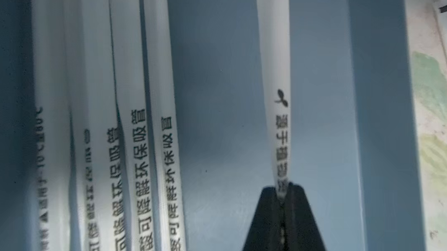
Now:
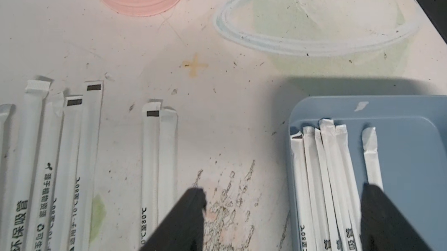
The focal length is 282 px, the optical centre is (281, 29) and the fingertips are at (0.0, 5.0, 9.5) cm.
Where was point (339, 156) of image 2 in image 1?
out of view
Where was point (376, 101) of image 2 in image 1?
out of view
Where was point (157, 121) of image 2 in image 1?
out of view
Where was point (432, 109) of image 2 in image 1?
out of view
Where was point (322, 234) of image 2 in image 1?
[81, 121]
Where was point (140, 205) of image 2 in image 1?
out of view
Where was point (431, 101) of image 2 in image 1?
out of view
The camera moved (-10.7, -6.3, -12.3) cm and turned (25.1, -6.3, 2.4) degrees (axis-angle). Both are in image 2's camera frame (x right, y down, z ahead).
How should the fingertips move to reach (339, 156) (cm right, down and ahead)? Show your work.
Match in image 1: out of view, so can't triangulate
Estimated depth ~ 26.1 cm
Right of the camera ~ 5.4 cm
Down from the camera ~ 10.9 cm
Offset = (right, down, depth) - fingertips = (5.4, 10.9, 26.1) - (0.0, 5.0, 9.5) = (5.4, 5.9, 16.6) cm
Would the fingertips close on that exact spot? no
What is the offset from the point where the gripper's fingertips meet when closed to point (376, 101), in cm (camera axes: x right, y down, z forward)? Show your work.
Match in image 1: out of view, so can't triangulate
Estimated depth ~ 26.6 cm
Right of the camera ~ 9.0 cm
Down from the camera ~ 6.4 cm
Offset = (right, down, depth) - fingertips = (9.0, 6.4, 26.6) - (0.0, 5.0, 9.5) = (9.0, 1.4, 17.1) cm
Would the fingertips close on that exact spot? no
